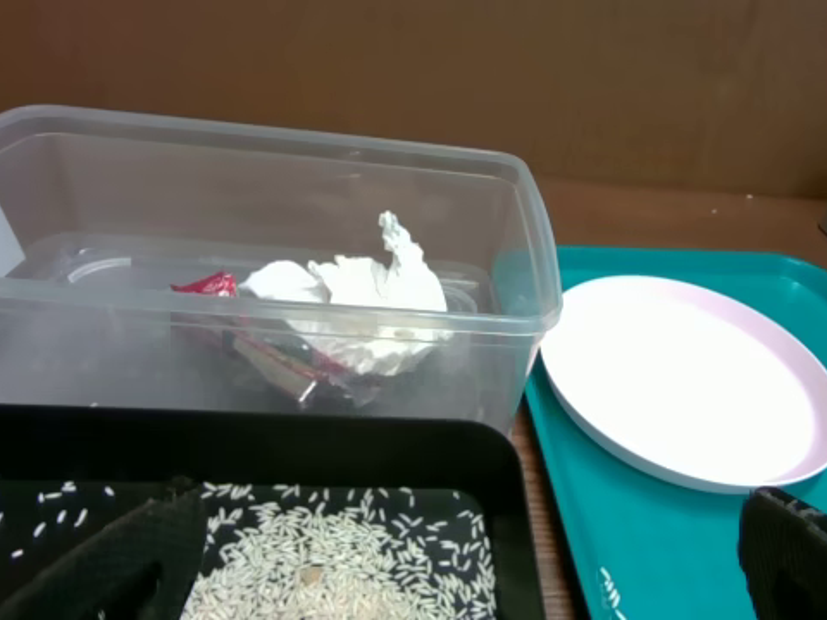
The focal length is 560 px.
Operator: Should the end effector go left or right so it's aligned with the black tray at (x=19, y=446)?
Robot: Left
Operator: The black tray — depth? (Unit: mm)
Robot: 243 millimeters
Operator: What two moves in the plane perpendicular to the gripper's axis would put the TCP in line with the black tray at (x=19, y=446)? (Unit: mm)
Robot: Left by 199 millimeters; down by 88 millimeters
